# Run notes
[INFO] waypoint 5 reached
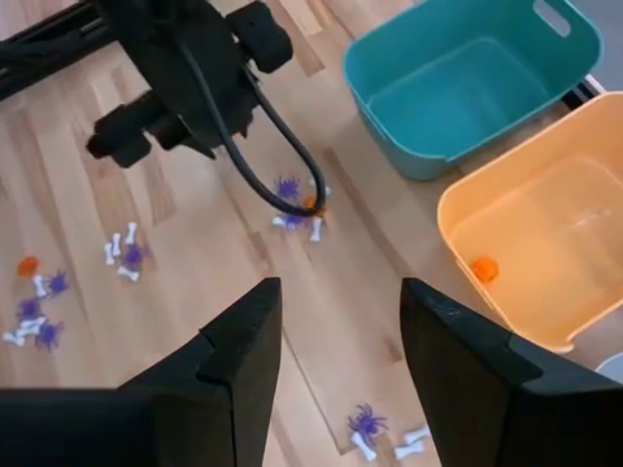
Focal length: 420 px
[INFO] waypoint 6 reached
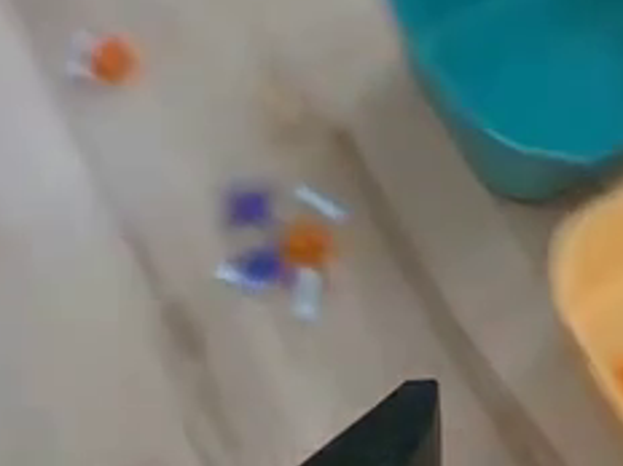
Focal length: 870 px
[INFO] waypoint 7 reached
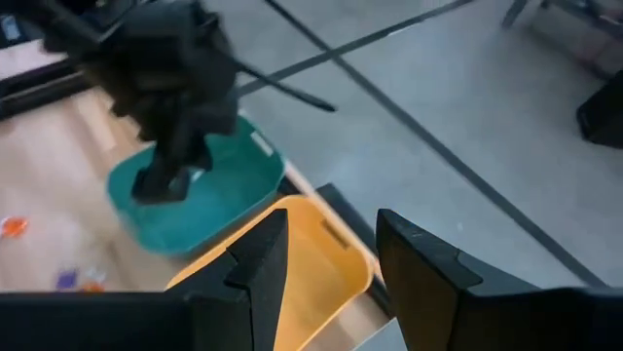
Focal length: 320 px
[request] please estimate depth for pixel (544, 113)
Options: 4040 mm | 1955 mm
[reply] 1955 mm
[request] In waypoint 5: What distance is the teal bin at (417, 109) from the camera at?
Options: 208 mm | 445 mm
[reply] 445 mm
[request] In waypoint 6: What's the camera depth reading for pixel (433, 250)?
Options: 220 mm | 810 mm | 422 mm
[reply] 422 mm
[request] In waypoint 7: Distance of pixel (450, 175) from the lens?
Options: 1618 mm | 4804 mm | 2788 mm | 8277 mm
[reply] 1618 mm
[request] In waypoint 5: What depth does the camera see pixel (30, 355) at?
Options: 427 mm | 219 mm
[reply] 427 mm
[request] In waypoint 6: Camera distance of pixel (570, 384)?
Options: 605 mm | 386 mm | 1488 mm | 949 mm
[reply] 386 mm
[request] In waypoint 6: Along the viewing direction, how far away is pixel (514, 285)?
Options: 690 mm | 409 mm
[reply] 409 mm
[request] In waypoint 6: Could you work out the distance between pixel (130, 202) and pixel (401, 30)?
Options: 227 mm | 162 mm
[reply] 162 mm
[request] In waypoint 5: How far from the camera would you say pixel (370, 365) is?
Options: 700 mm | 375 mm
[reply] 375 mm
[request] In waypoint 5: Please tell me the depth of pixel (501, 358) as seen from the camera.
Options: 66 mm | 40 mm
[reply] 66 mm
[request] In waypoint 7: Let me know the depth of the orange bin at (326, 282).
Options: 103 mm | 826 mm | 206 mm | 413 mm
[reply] 413 mm
